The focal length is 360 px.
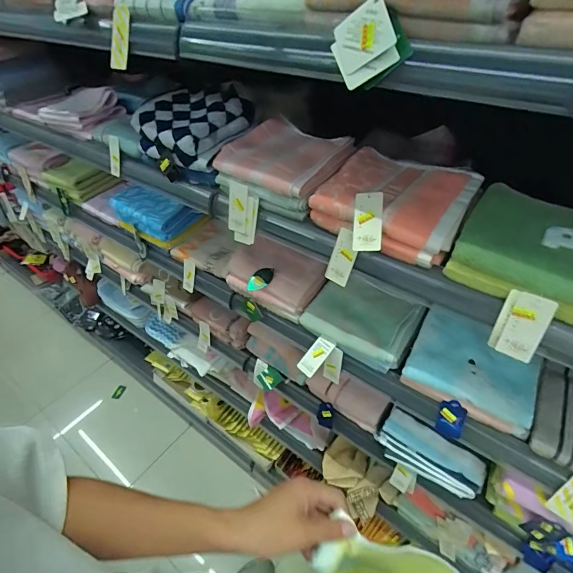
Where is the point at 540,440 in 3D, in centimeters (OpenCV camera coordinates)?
(36.5, 22.1, 52.3)

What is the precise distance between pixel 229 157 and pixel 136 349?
4.642 feet

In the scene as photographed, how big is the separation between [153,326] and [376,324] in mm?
1041

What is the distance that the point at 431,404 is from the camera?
1.944 ft

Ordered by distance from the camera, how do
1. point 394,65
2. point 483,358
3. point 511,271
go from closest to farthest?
point 394,65, point 511,271, point 483,358

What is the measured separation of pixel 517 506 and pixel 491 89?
24.43 inches

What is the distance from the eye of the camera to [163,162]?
0.642 meters

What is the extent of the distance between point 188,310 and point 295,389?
1.274 ft

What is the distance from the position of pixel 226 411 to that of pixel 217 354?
356mm

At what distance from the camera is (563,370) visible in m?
0.613

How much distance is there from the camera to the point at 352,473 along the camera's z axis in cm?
99.7

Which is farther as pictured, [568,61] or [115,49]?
[115,49]

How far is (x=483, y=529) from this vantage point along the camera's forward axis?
71.8cm

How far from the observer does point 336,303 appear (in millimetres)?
718

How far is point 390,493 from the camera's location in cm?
96.2

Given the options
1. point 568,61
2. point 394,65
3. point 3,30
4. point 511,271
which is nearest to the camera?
point 568,61

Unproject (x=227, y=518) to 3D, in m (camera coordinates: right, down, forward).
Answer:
(-0.060, 0.238, 0.374)

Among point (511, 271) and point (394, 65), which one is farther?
point (511, 271)

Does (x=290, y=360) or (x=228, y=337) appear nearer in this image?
(x=290, y=360)

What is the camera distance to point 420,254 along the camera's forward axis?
1.493 feet

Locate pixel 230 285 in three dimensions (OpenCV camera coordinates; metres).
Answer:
(-0.124, -0.003, 0.802)

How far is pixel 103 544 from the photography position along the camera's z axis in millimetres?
367

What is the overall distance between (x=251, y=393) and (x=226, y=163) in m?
0.868
